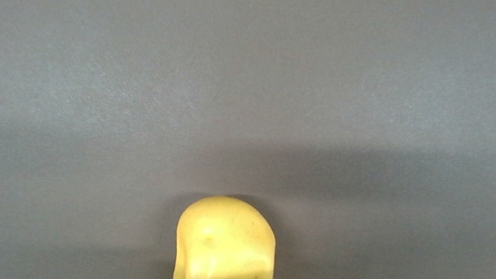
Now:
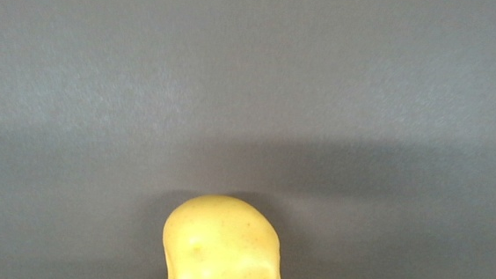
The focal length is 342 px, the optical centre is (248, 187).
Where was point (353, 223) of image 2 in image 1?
[346, 213]
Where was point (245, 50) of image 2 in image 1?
[254, 55]
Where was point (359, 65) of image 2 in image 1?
[354, 71]
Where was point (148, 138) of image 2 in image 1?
[164, 131]
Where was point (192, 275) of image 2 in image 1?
[202, 253]
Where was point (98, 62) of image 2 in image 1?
[121, 62]
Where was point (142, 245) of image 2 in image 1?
[155, 228]
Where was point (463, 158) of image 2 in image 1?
[446, 157]
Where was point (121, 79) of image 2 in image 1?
[142, 77]
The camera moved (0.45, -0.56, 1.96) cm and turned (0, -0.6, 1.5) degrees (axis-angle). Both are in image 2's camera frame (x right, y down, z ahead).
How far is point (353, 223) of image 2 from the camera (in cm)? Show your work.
Same point in image 1: (346, 213)
Lens distortion: small
With the camera's turn undone = (346, 213) rotated by (0, 0.6, -1.5) degrees = (351, 210)
Disparity in y = 210 − 223 = -13 px
Pixels from centre = 210 − 187 = 23 px
Depth = (focal length × move down − pixels from centre × move ahead) / disparity = (342 × (-0.56) − 23 × 1.96) / (-13) = (-191.52 − 45.08) / (-13) = -236.6 / (-13) = 18.2 cm
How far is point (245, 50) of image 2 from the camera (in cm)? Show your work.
Same point in image 1: (254, 55)
Lens distortion: small
With the camera's turn undone = (254, 55) rotated by (0, 0.6, -1.5) degrees = (254, 55)
Disparity in x = 254 − 245 = 9 px, too small to triangulate
Depth by eye ≈ 16.3 cm
